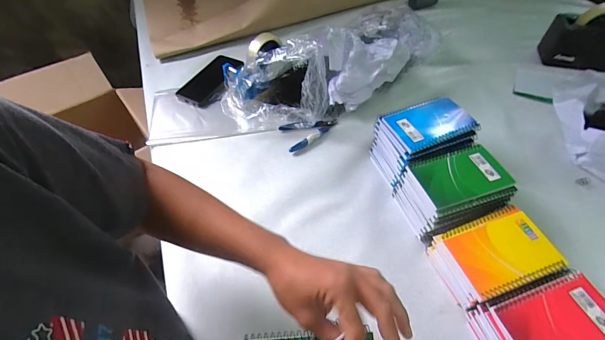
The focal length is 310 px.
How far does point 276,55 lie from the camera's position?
1.649ft

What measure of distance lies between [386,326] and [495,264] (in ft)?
0.696

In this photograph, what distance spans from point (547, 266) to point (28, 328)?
50.1cm

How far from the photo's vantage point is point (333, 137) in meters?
0.620

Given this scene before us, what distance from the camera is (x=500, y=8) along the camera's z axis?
0.917 meters

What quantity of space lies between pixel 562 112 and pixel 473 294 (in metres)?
0.421

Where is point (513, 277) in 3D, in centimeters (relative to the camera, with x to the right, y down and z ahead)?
(25.9, 13.2, 38.0)

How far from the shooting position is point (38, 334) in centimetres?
16.1

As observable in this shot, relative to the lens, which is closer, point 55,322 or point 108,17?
point 55,322

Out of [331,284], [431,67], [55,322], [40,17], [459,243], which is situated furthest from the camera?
[40,17]

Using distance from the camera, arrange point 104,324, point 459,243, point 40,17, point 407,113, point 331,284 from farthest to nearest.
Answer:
point 40,17 → point 407,113 → point 459,243 → point 331,284 → point 104,324

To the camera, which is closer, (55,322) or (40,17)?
(55,322)

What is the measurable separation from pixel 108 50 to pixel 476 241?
140.1 cm

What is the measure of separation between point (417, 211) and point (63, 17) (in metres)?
1.351

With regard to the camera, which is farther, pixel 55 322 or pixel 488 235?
pixel 488 235

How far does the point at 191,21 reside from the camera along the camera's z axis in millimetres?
877

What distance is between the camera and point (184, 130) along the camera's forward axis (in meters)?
0.642

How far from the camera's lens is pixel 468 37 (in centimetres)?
83.2

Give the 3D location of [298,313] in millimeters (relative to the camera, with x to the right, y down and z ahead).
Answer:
(-4, 126, 271)

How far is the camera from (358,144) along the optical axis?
59.7 centimetres

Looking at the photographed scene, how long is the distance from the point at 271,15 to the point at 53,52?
927mm

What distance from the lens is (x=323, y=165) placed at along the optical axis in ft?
1.879

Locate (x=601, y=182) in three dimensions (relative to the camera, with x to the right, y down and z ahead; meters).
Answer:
(0.509, 0.021, 0.528)
